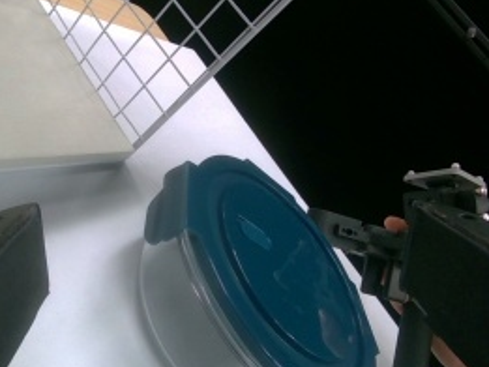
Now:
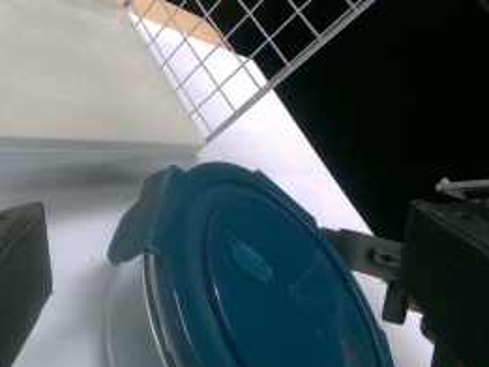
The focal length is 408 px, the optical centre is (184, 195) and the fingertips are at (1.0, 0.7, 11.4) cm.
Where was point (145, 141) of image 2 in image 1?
[66, 153]
